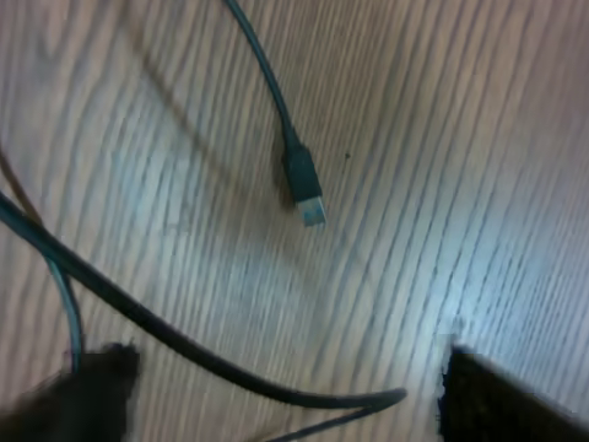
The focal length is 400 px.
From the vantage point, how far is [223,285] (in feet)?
0.696

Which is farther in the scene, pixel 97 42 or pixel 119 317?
pixel 119 317

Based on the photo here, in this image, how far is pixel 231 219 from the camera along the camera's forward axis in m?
0.206

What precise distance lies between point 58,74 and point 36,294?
111 mm

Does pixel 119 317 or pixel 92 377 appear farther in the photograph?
pixel 119 317

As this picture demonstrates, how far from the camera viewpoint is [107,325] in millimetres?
210

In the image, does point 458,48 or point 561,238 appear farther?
point 561,238

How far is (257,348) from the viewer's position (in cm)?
22.0

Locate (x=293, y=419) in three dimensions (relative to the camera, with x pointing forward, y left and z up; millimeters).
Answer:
(230, 0, -114)

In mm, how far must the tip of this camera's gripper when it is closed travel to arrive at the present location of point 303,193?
119

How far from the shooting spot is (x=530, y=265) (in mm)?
226

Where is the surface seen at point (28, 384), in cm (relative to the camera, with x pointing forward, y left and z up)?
(21.2, 14.3, -8.8)

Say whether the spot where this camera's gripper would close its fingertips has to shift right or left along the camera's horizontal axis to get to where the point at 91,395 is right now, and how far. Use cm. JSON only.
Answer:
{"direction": "left", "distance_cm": 3.7}

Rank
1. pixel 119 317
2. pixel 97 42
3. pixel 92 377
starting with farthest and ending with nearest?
pixel 119 317 → pixel 97 42 → pixel 92 377

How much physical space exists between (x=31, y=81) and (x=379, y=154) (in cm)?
17.4

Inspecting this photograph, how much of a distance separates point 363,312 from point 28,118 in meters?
0.197

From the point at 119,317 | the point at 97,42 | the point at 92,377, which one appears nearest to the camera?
the point at 92,377

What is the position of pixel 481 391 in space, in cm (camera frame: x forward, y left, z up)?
(7.6, -3.6, -3.3)

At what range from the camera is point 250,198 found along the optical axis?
205 millimetres

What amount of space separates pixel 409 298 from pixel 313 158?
3.73 inches

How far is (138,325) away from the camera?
0.695 ft

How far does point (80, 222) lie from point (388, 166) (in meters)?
0.160

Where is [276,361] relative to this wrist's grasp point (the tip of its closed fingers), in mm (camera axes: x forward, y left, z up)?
(127, 9, -44)

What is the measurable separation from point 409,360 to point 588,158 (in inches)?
5.90

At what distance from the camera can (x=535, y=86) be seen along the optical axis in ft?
0.683

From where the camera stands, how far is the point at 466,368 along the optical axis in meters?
0.083

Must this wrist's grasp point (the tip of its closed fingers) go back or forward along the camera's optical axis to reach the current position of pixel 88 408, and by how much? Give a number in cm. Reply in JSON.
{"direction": "back", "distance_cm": 2.2}
